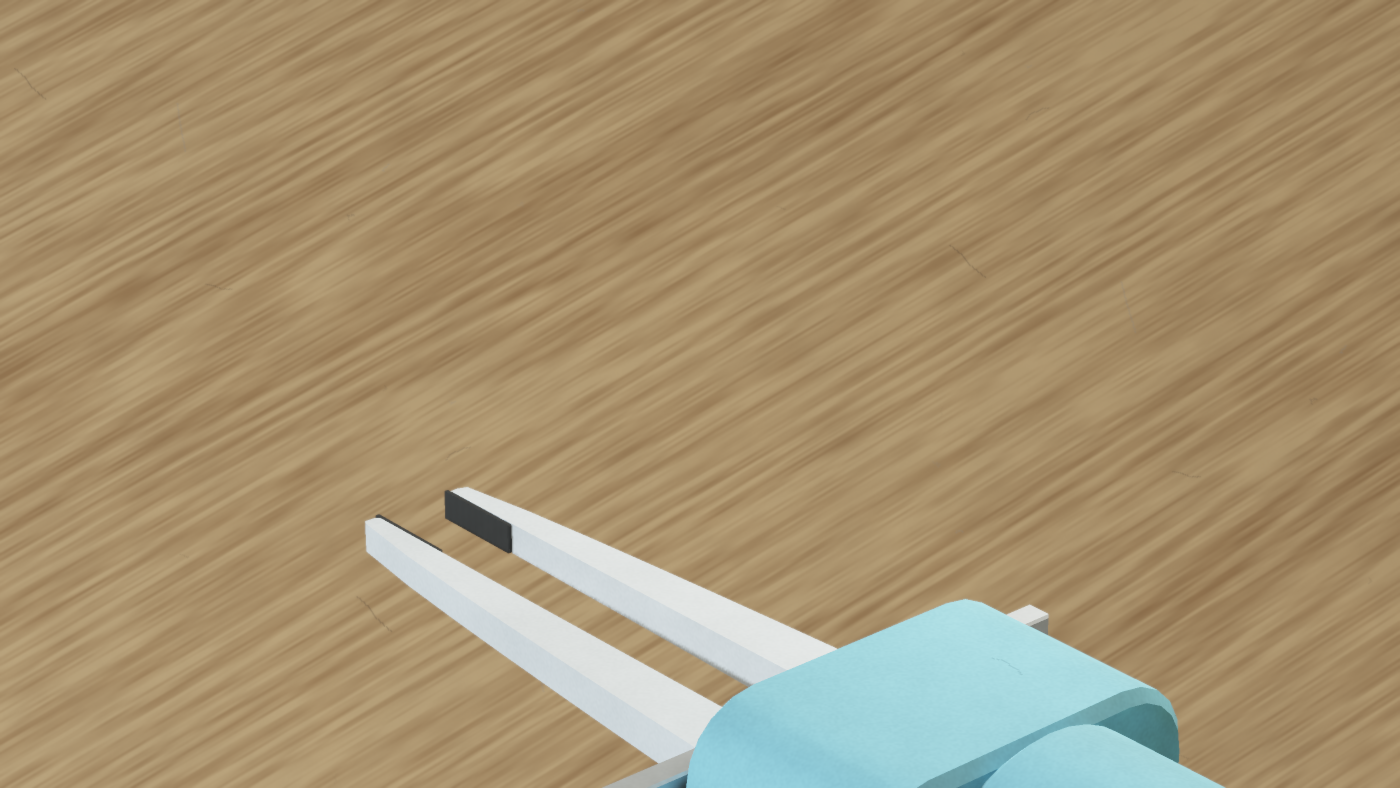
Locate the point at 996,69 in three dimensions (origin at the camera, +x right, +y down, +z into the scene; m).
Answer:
(0.159, -0.174, 1.956)

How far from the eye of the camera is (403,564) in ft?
2.399

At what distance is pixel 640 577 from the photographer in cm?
71.9

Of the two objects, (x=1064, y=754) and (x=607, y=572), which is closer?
(x=1064, y=754)

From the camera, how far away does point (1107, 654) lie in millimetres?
1820

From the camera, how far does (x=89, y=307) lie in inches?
74.92

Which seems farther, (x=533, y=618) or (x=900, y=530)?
(x=900, y=530)

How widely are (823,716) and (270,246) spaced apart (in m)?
1.320

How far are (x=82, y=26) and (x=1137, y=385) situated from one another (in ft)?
1.969

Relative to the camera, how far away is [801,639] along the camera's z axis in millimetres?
695

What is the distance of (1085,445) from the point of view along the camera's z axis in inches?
73.48

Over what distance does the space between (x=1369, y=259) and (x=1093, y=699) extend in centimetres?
131.3

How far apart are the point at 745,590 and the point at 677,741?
1.176m

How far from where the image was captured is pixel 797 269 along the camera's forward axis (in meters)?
1.909

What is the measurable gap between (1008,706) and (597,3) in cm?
137.5

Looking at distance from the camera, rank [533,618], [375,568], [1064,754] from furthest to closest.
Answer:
1. [375,568]
2. [533,618]
3. [1064,754]

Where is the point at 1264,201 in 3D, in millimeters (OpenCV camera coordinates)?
(298, -102, 1922)

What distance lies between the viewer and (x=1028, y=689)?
635 mm

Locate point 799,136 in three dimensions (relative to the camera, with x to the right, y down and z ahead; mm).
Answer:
(53, -137, 1940)

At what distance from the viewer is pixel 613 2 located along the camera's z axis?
1975 millimetres

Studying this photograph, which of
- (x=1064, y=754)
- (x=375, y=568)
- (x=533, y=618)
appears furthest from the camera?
(x=375, y=568)

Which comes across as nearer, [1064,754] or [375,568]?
[1064,754]

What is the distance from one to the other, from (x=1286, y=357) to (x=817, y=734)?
1.298 meters
